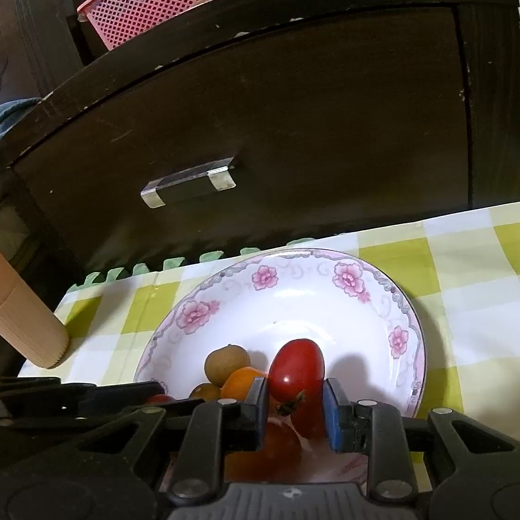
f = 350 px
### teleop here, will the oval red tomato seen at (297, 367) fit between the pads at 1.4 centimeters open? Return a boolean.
false

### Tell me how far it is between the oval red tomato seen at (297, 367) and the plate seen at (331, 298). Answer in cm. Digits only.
10.1

